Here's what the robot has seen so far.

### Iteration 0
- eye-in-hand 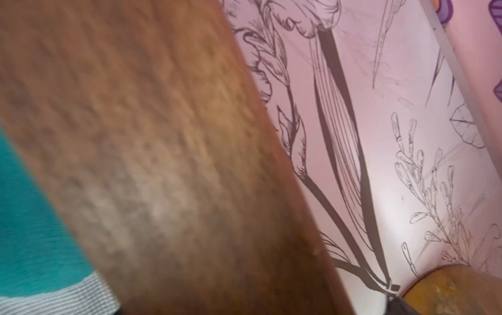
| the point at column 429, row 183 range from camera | 7 inches |
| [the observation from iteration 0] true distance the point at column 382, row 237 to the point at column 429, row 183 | 2 inches |
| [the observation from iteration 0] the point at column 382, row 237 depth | 7 inches |

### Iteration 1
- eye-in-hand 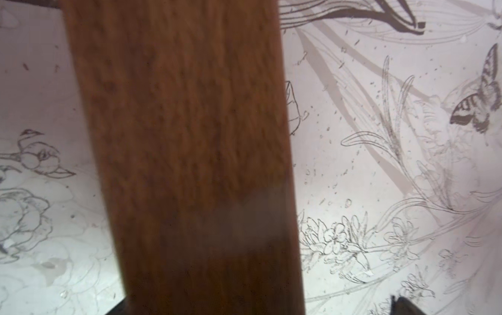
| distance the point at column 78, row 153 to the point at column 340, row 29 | 7 inches |
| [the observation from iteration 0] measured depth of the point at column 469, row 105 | 7 inches |
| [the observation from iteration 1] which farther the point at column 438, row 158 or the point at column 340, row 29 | the point at column 438, row 158 |

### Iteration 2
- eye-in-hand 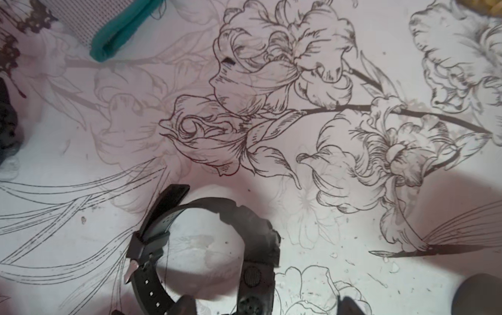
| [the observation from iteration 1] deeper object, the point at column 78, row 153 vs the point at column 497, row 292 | the point at column 497, row 292 |

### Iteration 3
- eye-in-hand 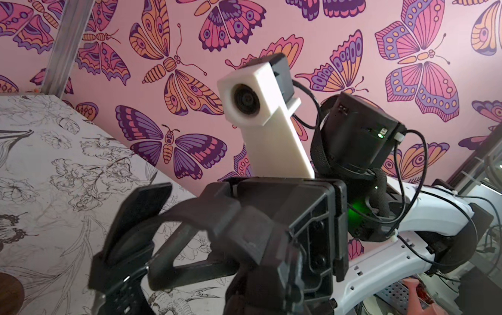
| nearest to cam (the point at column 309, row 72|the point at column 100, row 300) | the point at column 100, row 300 |

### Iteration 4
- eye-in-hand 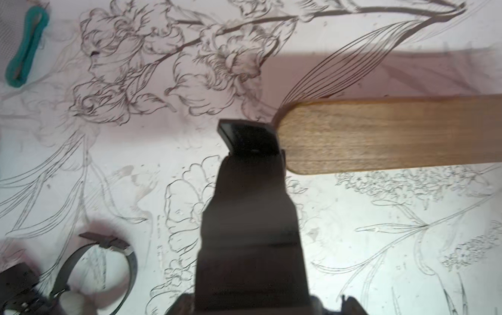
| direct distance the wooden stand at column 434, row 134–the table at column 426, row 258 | 6 inches |

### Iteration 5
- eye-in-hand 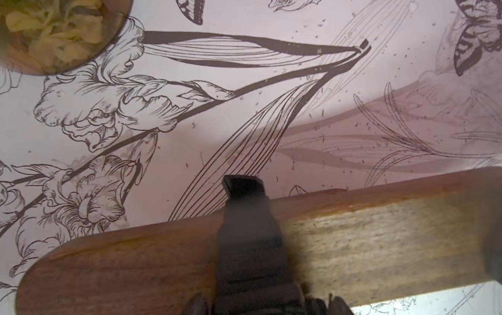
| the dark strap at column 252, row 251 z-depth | 4 inches |
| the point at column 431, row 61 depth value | 8 inches |
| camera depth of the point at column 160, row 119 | 8 inches |
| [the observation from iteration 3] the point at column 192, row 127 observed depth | 27 inches |
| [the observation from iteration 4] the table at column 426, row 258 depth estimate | 10 inches |
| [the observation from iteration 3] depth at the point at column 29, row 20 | 24 inches |
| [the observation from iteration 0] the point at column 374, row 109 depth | 6 inches |
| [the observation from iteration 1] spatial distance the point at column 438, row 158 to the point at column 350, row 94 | 4 inches |
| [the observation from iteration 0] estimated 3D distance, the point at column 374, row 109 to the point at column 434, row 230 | 4 inches |
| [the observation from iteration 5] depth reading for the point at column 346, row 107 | 8 inches |
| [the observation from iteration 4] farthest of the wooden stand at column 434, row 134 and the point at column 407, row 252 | the point at column 407, row 252 |
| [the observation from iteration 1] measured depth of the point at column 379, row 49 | 7 inches |
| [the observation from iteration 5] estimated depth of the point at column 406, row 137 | 8 inches |
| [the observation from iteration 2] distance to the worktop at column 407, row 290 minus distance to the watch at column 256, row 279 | 2 inches |
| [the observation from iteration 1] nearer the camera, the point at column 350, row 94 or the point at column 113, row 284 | the point at column 113, row 284 |
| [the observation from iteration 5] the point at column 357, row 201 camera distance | 4 inches |
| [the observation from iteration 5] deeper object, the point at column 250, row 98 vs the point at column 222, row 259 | the point at column 250, row 98 |
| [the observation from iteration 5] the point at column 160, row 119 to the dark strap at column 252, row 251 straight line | 6 inches |
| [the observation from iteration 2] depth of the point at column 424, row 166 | 7 inches |
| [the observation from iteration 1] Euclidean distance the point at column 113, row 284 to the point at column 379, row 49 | 9 inches |
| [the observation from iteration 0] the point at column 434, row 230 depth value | 7 inches |
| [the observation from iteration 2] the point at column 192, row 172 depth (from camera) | 6 inches |
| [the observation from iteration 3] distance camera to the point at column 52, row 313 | 13 inches |
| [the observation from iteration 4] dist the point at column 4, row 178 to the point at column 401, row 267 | 16 inches |
